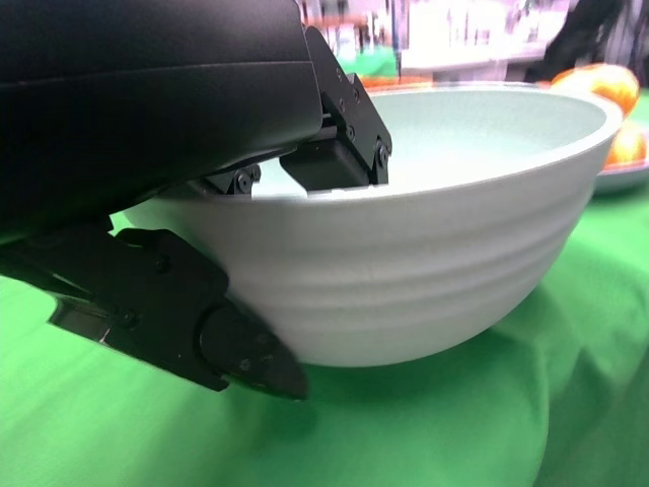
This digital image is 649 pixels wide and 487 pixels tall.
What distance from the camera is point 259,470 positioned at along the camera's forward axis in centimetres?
13.1

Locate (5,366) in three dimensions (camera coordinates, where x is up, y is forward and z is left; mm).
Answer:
(-60, 190, 159)

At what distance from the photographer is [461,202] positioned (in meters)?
0.10

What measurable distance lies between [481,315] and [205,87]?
11.4 centimetres

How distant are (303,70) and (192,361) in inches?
3.09

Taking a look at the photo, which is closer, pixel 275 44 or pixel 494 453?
pixel 275 44

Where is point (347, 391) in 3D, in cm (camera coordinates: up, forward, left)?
(-5.9, 15.9, -0.6)

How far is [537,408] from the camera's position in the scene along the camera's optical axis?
0.15m

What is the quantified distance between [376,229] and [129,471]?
0.395ft

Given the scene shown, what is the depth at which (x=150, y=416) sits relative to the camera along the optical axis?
0.16 meters

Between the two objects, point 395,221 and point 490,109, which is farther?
point 490,109

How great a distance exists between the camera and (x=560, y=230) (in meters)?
0.12

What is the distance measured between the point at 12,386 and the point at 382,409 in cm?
16.7

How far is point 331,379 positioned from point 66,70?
5.51 inches

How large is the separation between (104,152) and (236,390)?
0.12 meters

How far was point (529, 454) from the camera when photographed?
0.13 metres

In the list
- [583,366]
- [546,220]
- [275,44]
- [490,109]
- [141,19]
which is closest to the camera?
[141,19]

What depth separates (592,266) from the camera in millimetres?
225

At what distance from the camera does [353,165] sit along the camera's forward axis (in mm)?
144

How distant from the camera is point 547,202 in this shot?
0.11 meters

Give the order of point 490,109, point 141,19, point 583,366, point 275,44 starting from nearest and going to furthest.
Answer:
point 141,19 → point 275,44 → point 583,366 → point 490,109

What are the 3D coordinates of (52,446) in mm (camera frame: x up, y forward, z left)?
(-76, 147, 105)
